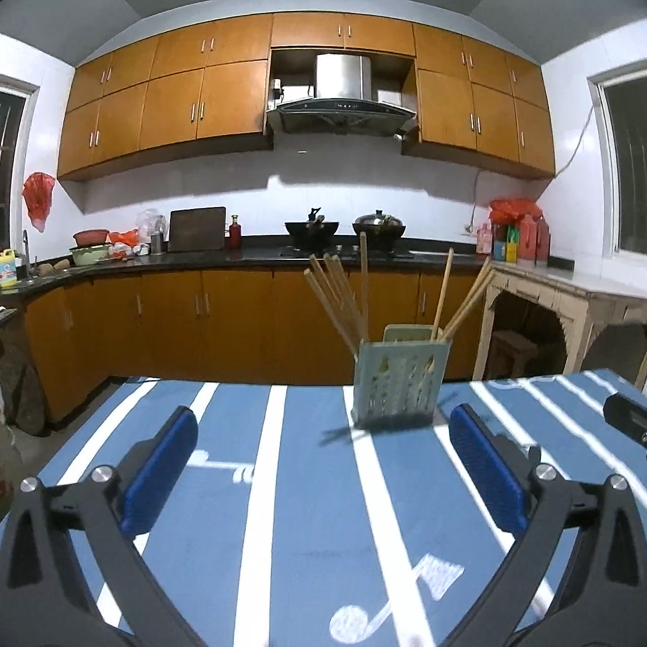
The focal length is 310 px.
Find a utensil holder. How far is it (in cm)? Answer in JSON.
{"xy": [398, 374], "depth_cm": 41.8}
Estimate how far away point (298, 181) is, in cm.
190.9
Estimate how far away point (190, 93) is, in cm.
134.4
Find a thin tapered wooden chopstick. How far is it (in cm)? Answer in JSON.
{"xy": [434, 331], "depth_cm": 44.6}
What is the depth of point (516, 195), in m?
1.961
